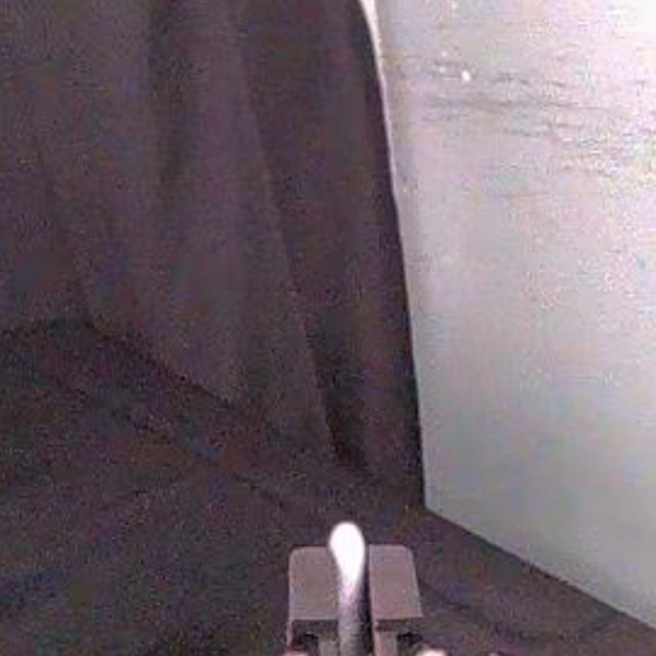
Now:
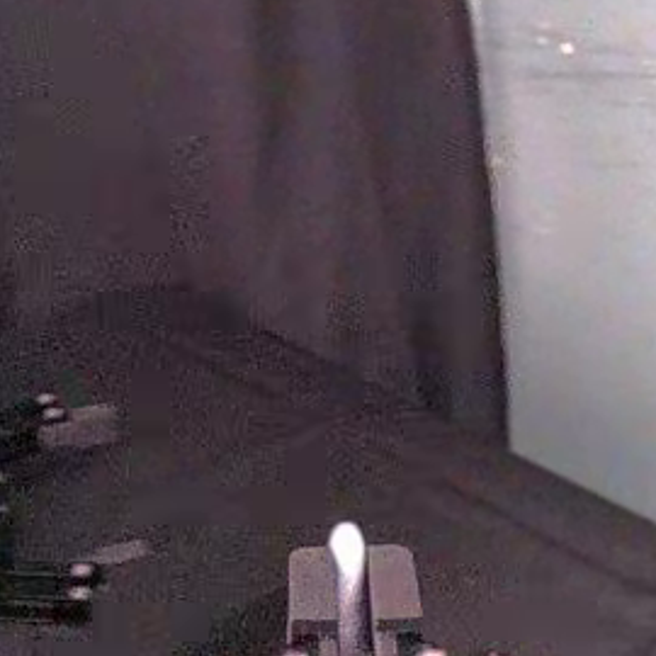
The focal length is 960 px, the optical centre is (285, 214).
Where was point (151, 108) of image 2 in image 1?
[45, 138]
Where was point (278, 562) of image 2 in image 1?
[146, 620]
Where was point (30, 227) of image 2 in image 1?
out of view
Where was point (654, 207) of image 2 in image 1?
[555, 237]
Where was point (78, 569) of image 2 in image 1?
out of view
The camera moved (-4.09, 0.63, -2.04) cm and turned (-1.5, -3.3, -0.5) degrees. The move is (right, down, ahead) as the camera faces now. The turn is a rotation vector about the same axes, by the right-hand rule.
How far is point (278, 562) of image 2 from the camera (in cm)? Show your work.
In image 1: (146, 620)
Lens distortion: small
With the camera's turn undone = (146, 620) rotated by (1.5, 3.3, 0.5) degrees = (200, 587)
Disparity in x = 200 − 278 = -78 px
Pixels from centre = 200 − 285 = -85 px
Depth = (focal length × move right − pixels from centre × move ahead) ÷ disparity = (960 × (-4.09) − (-85) × (-2.04)) ÷ (-78) = (-3926.4 − 173.4) ÷ (-78) = -4099.8 ÷ (-78) = 52.6 cm
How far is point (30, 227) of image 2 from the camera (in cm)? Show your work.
In image 1: out of view, so can't triangulate
Depth ≈ 86.5 cm
